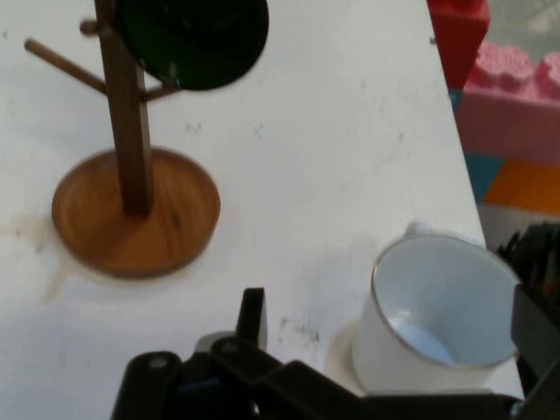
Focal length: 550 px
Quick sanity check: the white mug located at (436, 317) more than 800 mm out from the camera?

No

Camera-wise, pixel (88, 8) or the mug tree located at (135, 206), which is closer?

The mug tree located at (135, 206)

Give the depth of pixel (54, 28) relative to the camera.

Roughly 713 mm

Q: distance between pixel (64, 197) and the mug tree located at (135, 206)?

Roughly 64 mm

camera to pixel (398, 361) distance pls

Roughly 361 mm

